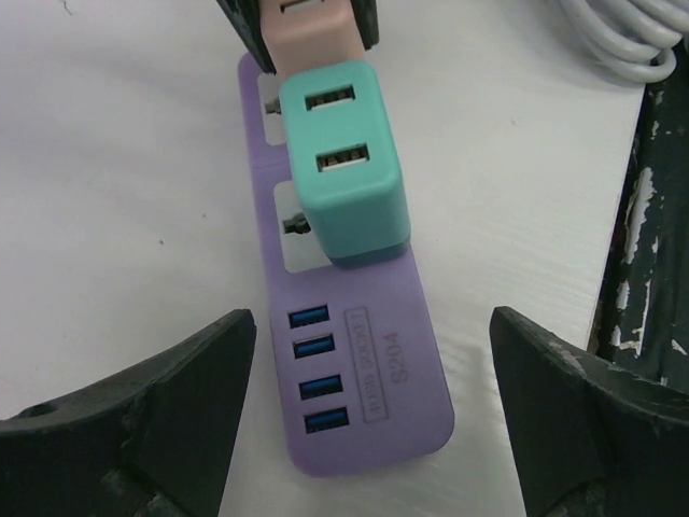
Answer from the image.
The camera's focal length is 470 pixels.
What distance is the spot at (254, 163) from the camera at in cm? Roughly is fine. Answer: I'd say 17cm.
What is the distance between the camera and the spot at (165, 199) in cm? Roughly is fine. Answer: Looks like 21cm.
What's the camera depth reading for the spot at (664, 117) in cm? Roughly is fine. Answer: The depth is 20cm.
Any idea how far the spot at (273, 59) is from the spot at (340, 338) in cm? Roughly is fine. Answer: They're about 8cm apart.
